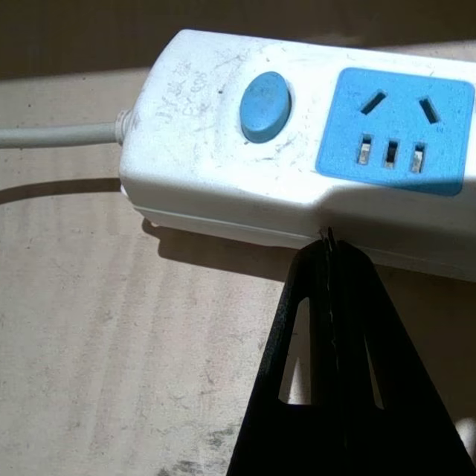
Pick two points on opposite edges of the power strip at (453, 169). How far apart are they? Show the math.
True span ≈ 5.4 cm
Opposite edges: (434, 273), (474, 63)
Span in the image = sqrt((474 - 434)^2 + (273 - 63)^2) = 214 px
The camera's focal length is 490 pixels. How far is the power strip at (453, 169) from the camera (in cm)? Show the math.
Depth = focal length * true span / span in the image = 490 * 5.4 / 214 = 12.4 cm
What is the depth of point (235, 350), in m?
0.147
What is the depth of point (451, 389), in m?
0.137
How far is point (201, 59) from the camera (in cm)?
13.5
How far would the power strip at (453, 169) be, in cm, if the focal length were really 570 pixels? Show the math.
Depth = focal length * true span / span in the image = 570 * 5.4 / 214 = 14.4 cm
